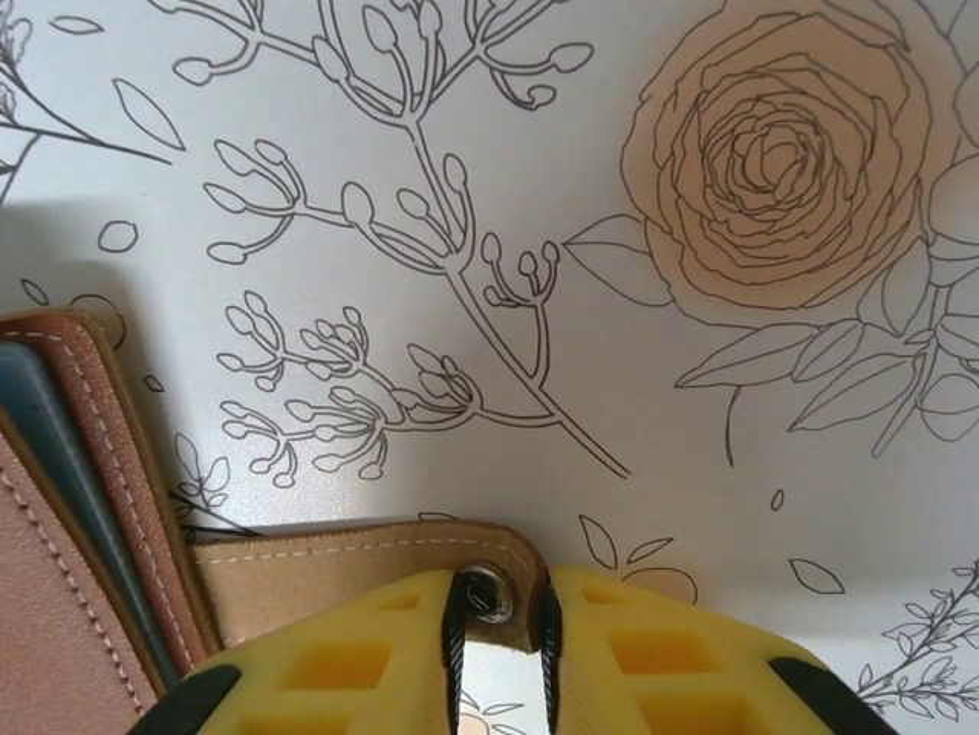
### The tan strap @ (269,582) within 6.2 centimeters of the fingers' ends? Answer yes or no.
yes

